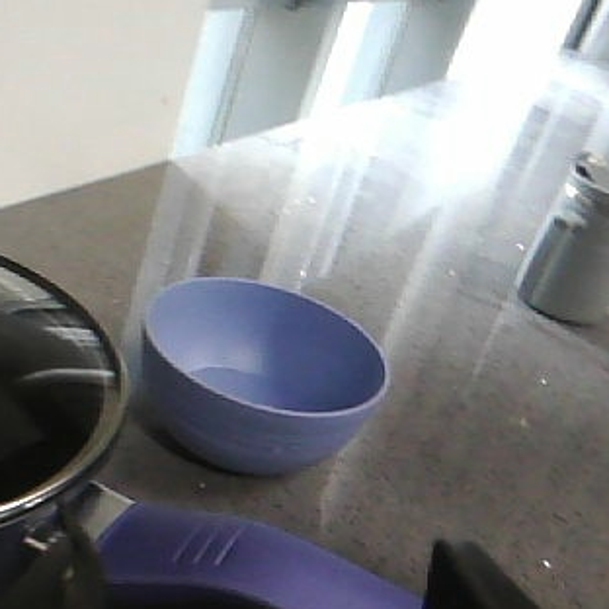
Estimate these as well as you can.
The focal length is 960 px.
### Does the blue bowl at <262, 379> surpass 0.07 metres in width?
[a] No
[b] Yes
[b]

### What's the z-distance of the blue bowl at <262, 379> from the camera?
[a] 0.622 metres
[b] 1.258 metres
[a]

